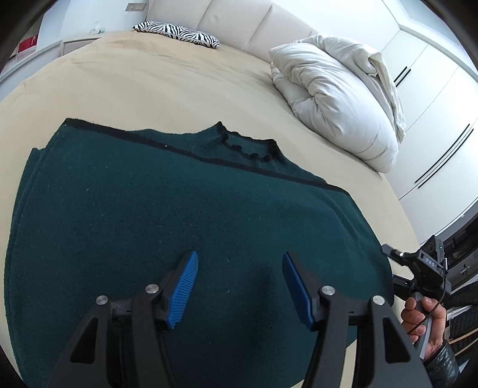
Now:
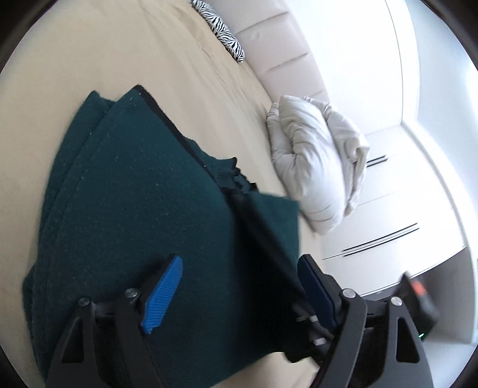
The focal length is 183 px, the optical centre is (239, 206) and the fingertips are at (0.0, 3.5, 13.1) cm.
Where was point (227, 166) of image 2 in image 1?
[210, 135]
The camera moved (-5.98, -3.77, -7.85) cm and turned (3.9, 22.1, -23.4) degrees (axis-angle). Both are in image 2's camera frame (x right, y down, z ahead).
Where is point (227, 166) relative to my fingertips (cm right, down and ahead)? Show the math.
Same point in image 1: (210, 135)
Lens distortion: small
Corrected for the turn = (210, 135) rotated by (-3.9, -22.1, 23.4) degrees = (166, 121)
Disparity in x = 166 - 227 = -61 px
Pixels from centre = 166 - 239 = -73 px
Depth = (focal length × move right - pixels from centre × move ahead) / disparity = (183 × (-5.98) - (-73) × (-7.85)) / (-61) = (-1094.34 - 573.05) / (-61) = -1667.39 / (-61) = 27.3 cm
Right of the camera ≈ -1.9 cm
Down from the camera ≈ -6.1 cm
From the fingertips = (right, down, depth) - fingertips = (-1.9, -6.1, 27.3) - (0.0, 3.5, 13.1) = (-1.9, -9.6, 14.2) cm
Would closing now pinch that exact spot? no
